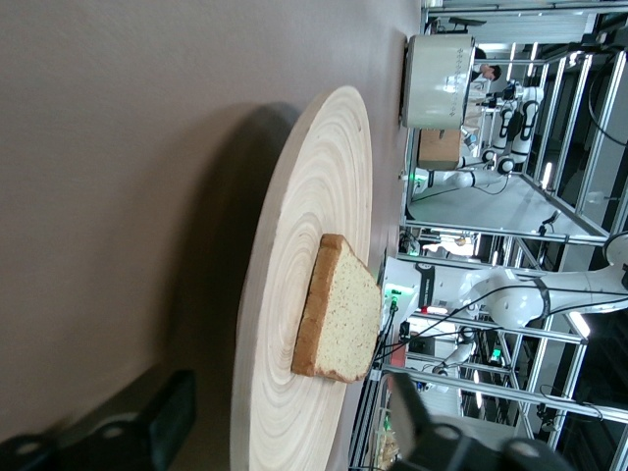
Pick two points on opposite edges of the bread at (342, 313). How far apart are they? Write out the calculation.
True size ≈ 10.9 cm
Edges: (327, 378), (356, 255)
Apparent size = √((356 − 327)² + (378 − 255)²) = 126 px
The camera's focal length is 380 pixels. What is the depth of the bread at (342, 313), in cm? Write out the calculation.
Distance = focal length × true size / apparent size = 380 × 10.9 / 126 = 32.9 cm
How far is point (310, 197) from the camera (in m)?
0.268
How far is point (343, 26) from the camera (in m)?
0.372
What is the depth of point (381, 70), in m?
0.648
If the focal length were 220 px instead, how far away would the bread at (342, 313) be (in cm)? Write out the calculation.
Distance = focal length × true size / apparent size = 220 × 10.9 / 126 = 19.0 cm
